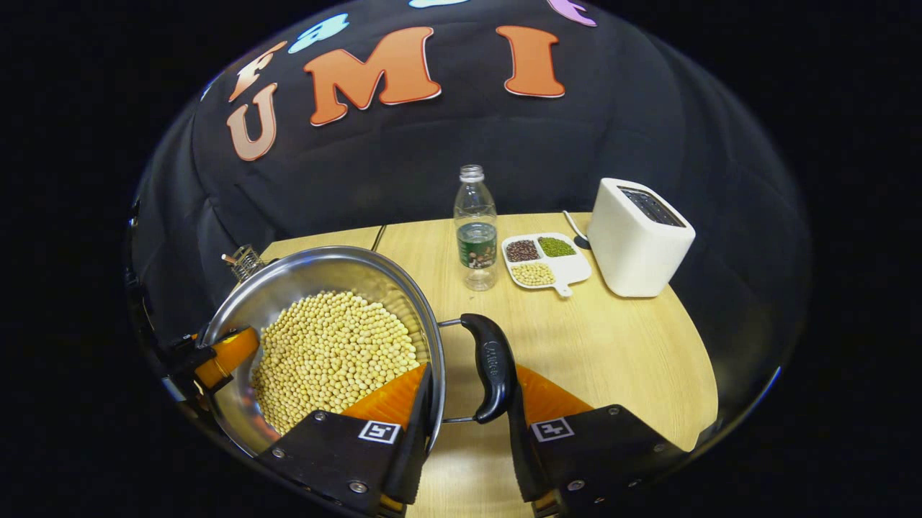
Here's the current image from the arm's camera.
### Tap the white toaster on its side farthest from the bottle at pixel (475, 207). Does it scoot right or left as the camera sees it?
Left

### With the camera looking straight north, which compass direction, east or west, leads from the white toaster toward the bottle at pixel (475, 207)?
West

